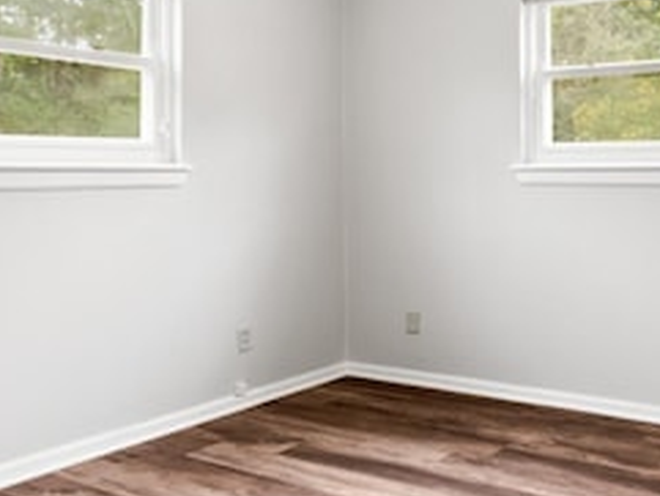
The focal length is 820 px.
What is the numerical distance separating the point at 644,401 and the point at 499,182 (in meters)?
1.25

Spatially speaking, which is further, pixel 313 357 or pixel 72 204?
pixel 313 357

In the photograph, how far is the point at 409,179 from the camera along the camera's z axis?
14.3 feet

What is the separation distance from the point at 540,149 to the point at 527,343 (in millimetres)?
963

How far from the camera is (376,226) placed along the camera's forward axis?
451 cm

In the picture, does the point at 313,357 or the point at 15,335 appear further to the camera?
the point at 313,357

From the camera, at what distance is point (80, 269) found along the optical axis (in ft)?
11.5

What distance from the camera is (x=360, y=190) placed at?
4.57 m

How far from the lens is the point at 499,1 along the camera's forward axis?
3.93 m

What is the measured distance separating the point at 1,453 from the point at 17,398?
20cm

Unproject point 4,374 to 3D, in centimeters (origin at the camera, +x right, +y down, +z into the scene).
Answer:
(-115, 45, 329)

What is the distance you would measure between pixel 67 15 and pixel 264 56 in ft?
3.17

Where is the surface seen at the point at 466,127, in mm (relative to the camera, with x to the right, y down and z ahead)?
(709, -618, 4104)

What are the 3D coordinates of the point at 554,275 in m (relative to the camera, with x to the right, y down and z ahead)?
(1.09, 0.13, 3.84)

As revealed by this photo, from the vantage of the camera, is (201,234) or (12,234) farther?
(201,234)

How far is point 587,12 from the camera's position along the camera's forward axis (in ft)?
12.2

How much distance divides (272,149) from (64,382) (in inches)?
57.4

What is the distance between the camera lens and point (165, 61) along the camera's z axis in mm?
3774

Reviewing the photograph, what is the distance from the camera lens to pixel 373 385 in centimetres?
445

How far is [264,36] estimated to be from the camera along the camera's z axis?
4123mm

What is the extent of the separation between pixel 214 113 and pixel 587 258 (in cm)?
186
